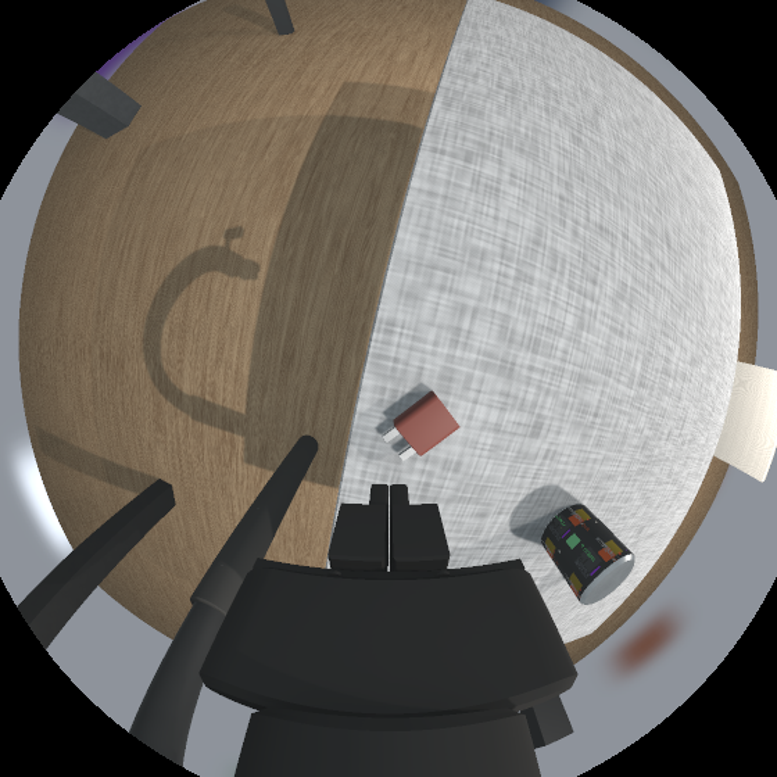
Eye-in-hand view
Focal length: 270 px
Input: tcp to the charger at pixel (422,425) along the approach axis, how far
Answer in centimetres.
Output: 8.0 centimeters
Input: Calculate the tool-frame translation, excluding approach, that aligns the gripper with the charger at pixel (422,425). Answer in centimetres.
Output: 2.6 centimeters to the right, 1.1 centimeters up
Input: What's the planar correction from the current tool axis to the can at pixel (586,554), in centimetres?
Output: 19.7 centimeters to the right, 11.7 centimeters down
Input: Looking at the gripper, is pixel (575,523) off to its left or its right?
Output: Right
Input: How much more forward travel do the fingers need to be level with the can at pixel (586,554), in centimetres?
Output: 2.5 centimeters
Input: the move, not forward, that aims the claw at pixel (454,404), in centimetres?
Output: 5.5 centimeters to the right, 2.1 centimeters up
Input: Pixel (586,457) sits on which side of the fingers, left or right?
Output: Right
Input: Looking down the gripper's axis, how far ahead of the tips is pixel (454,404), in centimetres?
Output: 10.0 centimeters
